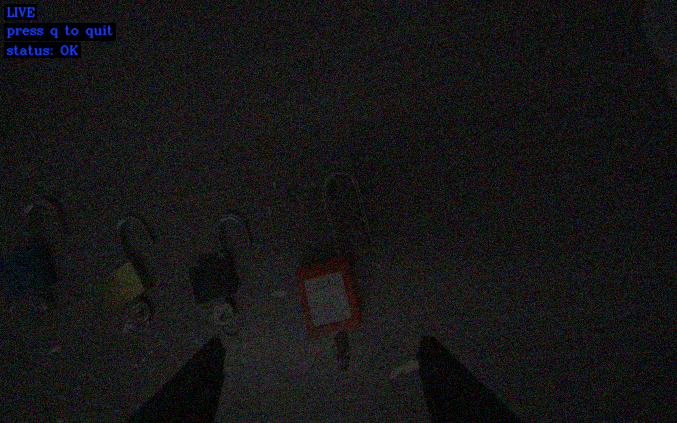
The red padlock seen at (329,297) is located 7.0 cm from the end effector's fingertips.
